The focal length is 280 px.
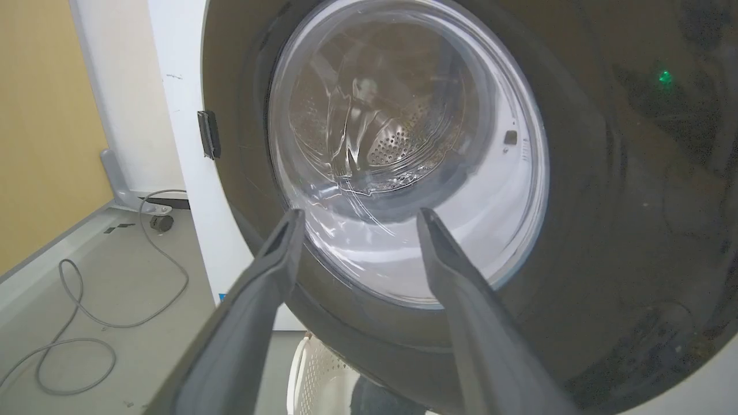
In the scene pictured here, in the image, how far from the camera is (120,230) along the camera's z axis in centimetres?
94.8

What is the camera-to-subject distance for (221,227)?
483 mm

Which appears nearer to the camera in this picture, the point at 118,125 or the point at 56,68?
the point at 56,68

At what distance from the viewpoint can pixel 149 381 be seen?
531 millimetres

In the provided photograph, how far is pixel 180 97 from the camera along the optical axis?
0.378m

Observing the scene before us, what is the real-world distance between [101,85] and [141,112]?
12.8 centimetres

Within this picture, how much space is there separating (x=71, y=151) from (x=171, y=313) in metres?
0.577

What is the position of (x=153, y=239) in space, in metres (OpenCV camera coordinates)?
(-0.702, 0.130, 0.912)

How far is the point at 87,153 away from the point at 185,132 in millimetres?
738

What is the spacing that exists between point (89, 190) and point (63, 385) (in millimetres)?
595

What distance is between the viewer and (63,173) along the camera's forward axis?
76.2cm

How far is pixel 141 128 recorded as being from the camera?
915 mm

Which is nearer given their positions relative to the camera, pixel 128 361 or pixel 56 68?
pixel 128 361

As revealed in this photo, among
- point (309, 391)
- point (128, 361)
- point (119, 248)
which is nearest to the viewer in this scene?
point (309, 391)

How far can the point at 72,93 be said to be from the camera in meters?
0.758

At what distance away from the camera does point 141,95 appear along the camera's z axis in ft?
2.828

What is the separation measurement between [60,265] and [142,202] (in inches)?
11.39

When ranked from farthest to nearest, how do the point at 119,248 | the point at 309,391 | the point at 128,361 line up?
the point at 119,248 → the point at 128,361 → the point at 309,391

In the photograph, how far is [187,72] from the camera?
36.4cm

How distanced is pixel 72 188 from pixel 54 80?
11.94 inches

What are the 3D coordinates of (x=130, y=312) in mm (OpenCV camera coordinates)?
(-576, 273, 665)

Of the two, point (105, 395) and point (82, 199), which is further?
point (82, 199)

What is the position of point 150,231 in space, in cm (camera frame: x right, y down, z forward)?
(-73.5, 10.8, 94.1)
